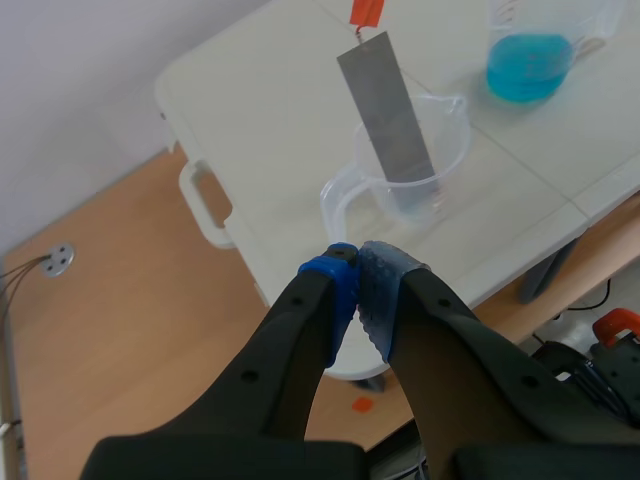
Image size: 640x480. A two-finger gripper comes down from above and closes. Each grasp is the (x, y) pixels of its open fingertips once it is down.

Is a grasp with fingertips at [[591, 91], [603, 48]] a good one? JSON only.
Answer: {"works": false, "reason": "misses"}

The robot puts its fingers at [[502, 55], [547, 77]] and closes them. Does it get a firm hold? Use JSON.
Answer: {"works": false, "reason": "finger_hits_object"}

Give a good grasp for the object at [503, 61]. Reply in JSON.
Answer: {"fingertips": [[482, 46], [581, 61]]}

